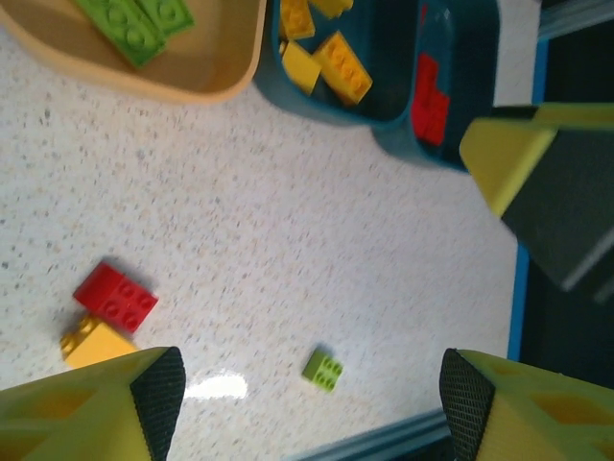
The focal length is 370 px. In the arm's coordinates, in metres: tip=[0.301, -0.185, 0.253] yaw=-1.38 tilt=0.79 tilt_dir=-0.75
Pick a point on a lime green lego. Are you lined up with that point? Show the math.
Lime green lego: at (322, 370)
Where the gripper would land if it went straight down: (117, 267)
Error right in the picture ≈ 0.189 m
Error up in the picture ≈ -0.121 m
Picture right, in the arm's axes = (cos(yaw), sin(yaw)) = (cos(-1.38), sin(-1.38)) = (0.190, -0.982)
Picture up, in the arm's axes = (-sin(yaw), cos(yaw)) = (0.982, 0.190)
Move = error right × picture right + error up × picture up = 0.189 × (0.190, -0.982) + (-0.121) × (0.982, 0.190) = (-0.083, -0.209) m
Target = tip + move = (0.301, -0.185) + (-0.083, -0.209) = (0.218, -0.394) m
Distance to move = √((-0.083)² + (-0.209)²) = 0.225 m
Lined up (within 0.02 m)? 0.225 ≥ 0.02, so no
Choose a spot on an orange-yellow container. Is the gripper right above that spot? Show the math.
Orange-yellow container: at (207, 62)
Where the gripper would land if it went straight down: (117, 267)
Error right in the picture ≈ 0.072 m
Error up in the picture ≈ 0.166 m
Picture right, in the arm's axes = (cos(yaw), sin(yaw)) = (cos(-1.38), sin(-1.38)) = (0.190, -0.982)
Picture up, in the arm's axes = (-sin(yaw), cos(yaw)) = (0.982, 0.190)
Move = error right × picture right + error up × picture up = 0.072 × (0.190, -0.982) + 0.166 × (0.982, 0.190) = (0.177, -0.039) m
Target = tip + move = (0.301, -0.185) + (0.177, -0.039) = (0.478, -0.224) m
Distance to move = √(0.177² + (-0.039)²) = 0.181 m
Lined up (within 0.02 m)? 0.181 ≥ 0.02, so no
